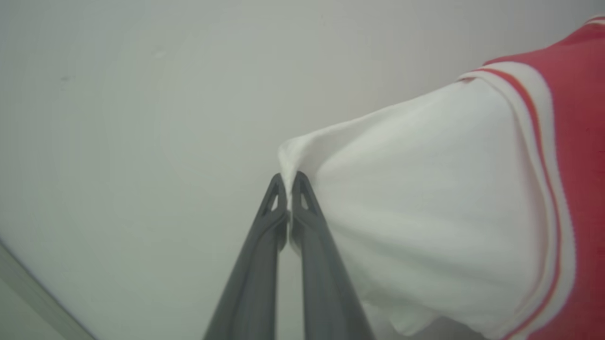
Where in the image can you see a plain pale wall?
(142, 118)

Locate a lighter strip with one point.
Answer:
[32, 292]

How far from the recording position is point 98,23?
272mm
